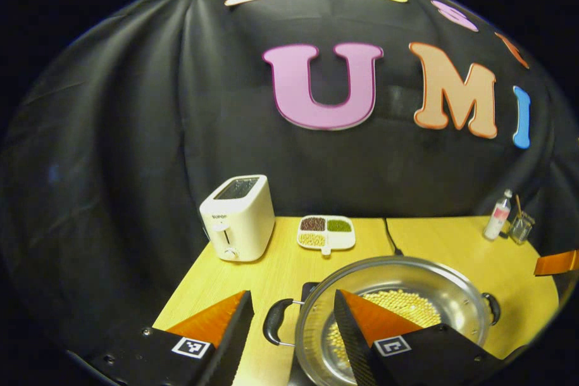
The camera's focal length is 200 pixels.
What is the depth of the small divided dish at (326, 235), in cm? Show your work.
True size ≈ 16.1 cm
Edges: (297, 235), (355, 235)
Apparent size = 355 - 297 = 58 px
Depth = focal length * true size / apparent size = 200 * 16.1 / 58 = 55.5 cm
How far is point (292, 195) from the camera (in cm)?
62.6
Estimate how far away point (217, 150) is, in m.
0.57
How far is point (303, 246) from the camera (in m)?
0.50
